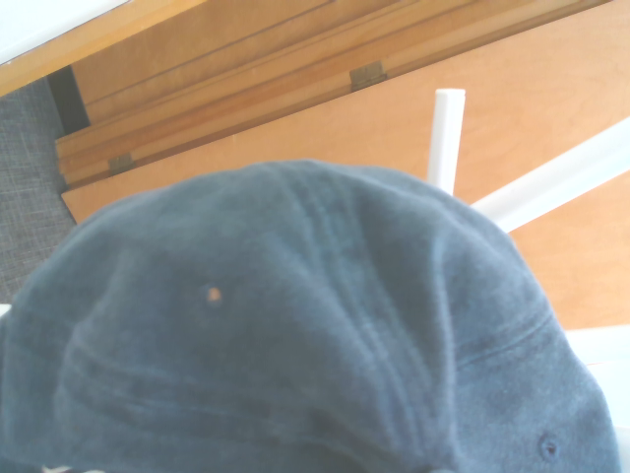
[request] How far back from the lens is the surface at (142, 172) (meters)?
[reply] About 1.834m from the camera.
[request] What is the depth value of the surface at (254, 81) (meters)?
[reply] Around 1.707m.
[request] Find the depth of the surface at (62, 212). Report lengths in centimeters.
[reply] Approximately 188.7cm.
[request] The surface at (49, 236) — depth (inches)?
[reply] Roughly 71.4in.
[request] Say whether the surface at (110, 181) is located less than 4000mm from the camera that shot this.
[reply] Yes.
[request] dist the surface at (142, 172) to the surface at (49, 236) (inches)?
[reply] That's roughly 13.1in.
